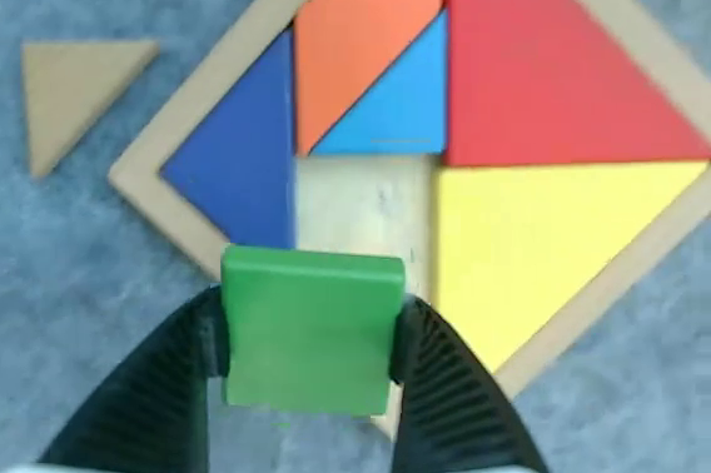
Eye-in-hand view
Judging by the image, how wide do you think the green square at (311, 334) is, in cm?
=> 4 centimetres
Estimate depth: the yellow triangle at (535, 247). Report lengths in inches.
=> 6 inches
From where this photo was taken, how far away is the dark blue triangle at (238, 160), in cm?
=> 14 centimetres
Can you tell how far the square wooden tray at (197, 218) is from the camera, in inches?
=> 6 inches
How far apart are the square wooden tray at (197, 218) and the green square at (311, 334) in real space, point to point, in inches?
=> 2 inches
